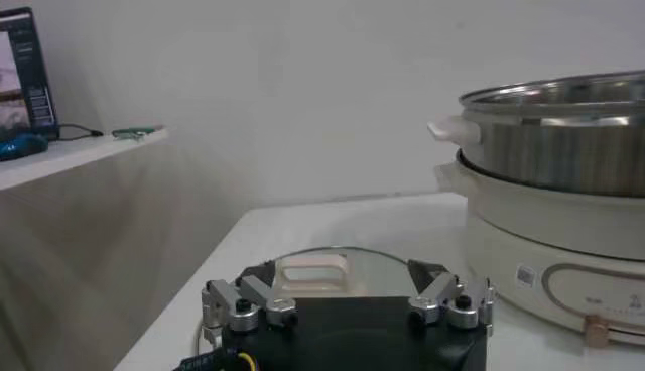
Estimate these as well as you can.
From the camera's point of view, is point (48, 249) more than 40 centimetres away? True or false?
True
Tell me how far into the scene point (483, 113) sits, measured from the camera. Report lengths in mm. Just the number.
324
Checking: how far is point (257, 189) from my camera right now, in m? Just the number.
0.767
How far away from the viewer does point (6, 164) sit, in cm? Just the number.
43.4
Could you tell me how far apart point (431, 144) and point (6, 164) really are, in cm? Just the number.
68.9
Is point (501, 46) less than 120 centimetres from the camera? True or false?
True
